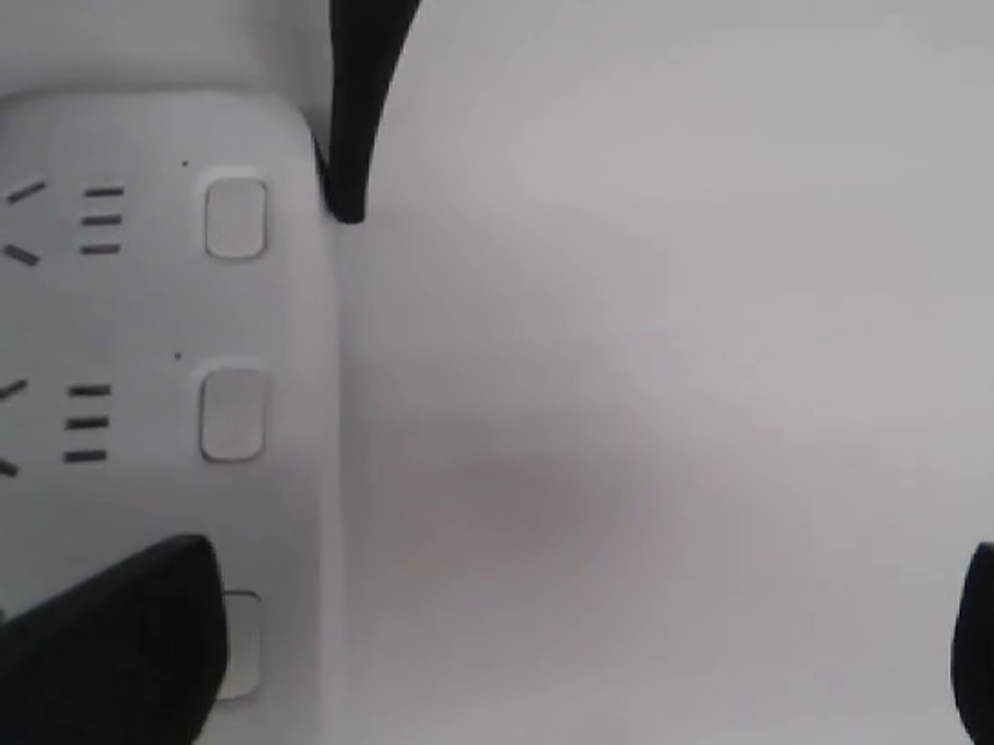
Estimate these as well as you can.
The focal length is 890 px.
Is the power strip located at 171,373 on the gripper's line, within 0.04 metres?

No

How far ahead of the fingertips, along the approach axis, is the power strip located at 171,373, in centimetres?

6.2 centimetres

